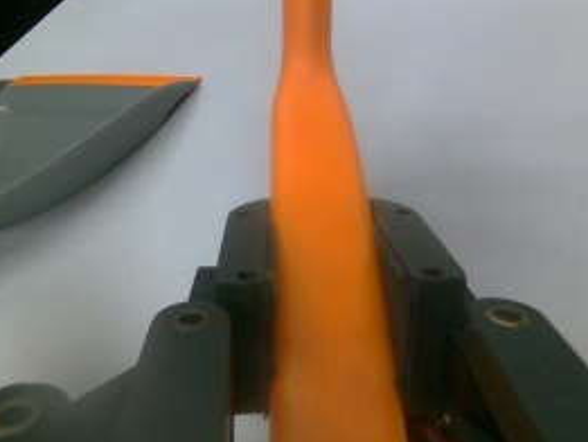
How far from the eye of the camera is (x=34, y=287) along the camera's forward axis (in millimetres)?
215

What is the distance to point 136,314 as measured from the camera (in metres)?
0.19

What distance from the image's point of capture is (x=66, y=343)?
189 mm

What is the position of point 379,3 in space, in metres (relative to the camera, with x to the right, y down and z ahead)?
(0.048, -0.123, 0.275)

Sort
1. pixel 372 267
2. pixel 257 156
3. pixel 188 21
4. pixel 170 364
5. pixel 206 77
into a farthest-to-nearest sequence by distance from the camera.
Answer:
pixel 188 21
pixel 206 77
pixel 257 156
pixel 372 267
pixel 170 364

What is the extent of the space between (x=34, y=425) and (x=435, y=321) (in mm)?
56

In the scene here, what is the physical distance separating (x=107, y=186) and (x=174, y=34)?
14.0 cm

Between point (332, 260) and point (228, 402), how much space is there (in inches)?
1.55

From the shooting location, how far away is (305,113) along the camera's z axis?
4.35 inches

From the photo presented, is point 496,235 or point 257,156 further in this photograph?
point 257,156

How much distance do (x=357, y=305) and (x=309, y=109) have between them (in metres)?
0.05

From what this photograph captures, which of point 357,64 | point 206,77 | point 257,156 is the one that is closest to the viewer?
point 257,156

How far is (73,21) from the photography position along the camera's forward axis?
16.16 inches

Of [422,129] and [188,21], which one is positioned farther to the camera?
[188,21]

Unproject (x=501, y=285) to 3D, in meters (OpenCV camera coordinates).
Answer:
(0.063, 0.019, 0.152)

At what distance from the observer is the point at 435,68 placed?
0.23 m

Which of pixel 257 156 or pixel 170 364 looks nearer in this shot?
pixel 170 364

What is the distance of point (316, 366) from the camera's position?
0.08 metres

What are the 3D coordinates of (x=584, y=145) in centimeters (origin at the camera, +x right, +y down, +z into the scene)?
(10.2, -2.7, 17.4)

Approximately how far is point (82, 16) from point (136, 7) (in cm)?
6.2

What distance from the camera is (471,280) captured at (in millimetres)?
156

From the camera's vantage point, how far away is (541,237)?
0.16 metres

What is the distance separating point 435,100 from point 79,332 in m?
0.17
